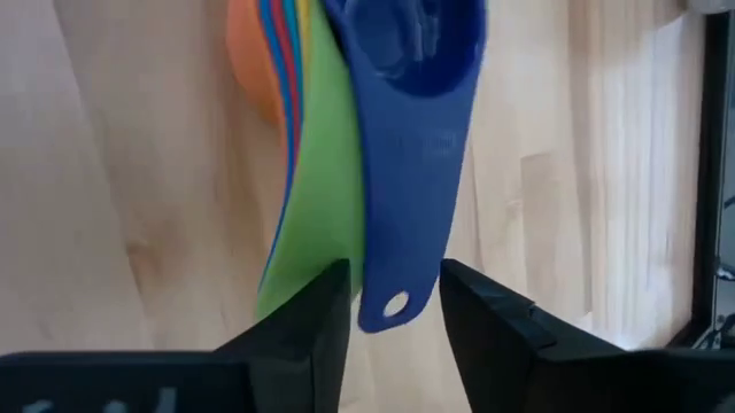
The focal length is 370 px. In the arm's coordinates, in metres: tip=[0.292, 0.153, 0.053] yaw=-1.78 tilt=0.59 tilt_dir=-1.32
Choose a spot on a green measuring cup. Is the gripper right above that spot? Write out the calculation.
Green measuring cup: pixel (323, 230)
Going straight down, the gripper lands at: (396, 269)
Gap right in the image ≈ -0.023 m
Gap up in the image ≈ 0.013 m
Image right, in the arm's axes = (cos(yaw), sin(yaw)) = (cos(-1.78), sin(-1.78)) = (-0.208, -0.978)
Image up, in the arm's axes = (-sin(yaw), cos(yaw)) = (0.978, -0.208)
Move = gap right * image right + gap up * image up = -0.023 * (-0.208, -0.978) + 0.013 * (0.978, -0.208) = (0.017, 0.020) m
Goal = tip + move = (0.292, 0.153) + (0.017, 0.020) = (0.309, 0.173) m
Length of the move = sqrt(0.017^2 + 0.020^2) = 0.026 m
Lined up (within 0.02 m)? 0.026 >= 0.02, so no
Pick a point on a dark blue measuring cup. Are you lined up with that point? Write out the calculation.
Dark blue measuring cup: pixel (411, 40)
Going straight down, the gripper lands at: (396, 269)
Gap right in the image ≈ -0.001 m
Gap up in the image ≈ 0.063 m
Image right, in the arm's axes = (cos(yaw), sin(yaw)) = (cos(-1.78), sin(-1.78)) = (-0.208, -0.978)
Image up, in the arm's axes = (-sin(yaw), cos(yaw)) = (0.978, -0.208)
Move = gap right * image right + gap up * image up = -0.001 * (-0.208, -0.978) + 0.063 * (0.978, -0.208) = (0.062, -0.012) m
Goal = tip + move = (0.292, 0.153) + (0.062, -0.012) = (0.354, 0.141) m
Length of the move = sqrt(0.062^2 + (-0.012)^2) = 0.063 m
Lined up (within 0.02 m)? 0.063 >= 0.02, so no
